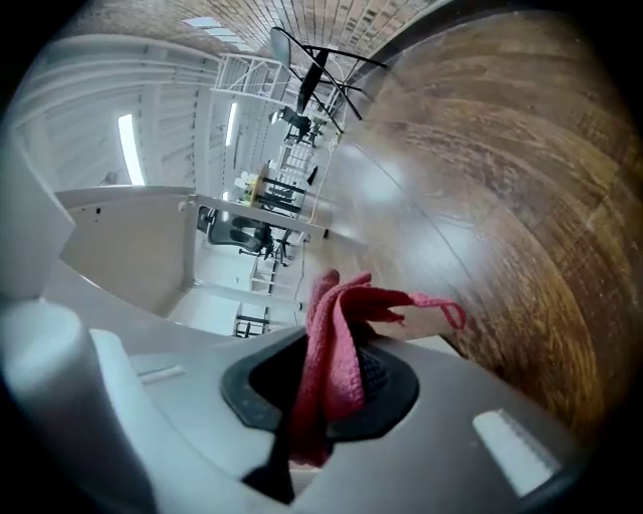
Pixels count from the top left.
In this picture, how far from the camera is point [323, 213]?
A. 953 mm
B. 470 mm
A.
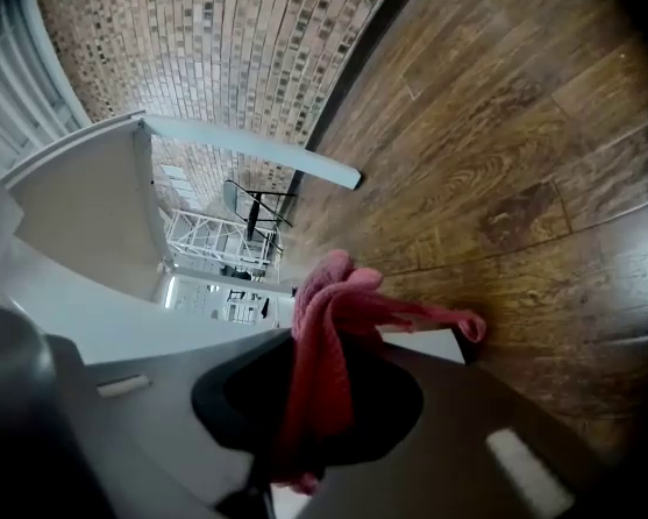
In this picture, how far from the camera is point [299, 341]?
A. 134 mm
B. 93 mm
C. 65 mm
B.
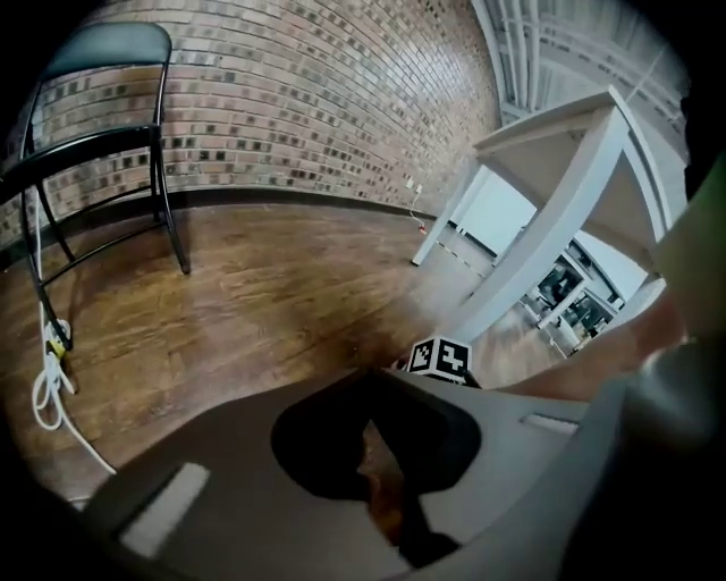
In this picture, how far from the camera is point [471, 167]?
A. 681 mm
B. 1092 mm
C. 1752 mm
A.
